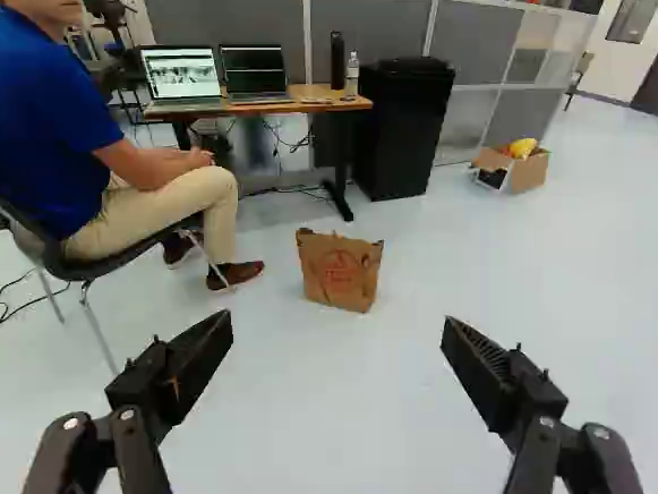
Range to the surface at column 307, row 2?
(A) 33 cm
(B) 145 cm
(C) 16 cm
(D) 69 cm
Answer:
B
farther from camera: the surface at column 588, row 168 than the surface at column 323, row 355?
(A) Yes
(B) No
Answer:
A
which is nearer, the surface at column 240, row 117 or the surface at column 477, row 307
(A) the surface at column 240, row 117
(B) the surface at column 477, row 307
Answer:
B
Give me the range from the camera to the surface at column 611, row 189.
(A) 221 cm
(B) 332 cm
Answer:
A
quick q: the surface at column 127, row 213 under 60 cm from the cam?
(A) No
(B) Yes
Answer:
A
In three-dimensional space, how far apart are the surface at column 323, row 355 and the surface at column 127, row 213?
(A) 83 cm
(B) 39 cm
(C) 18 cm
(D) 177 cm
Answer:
A
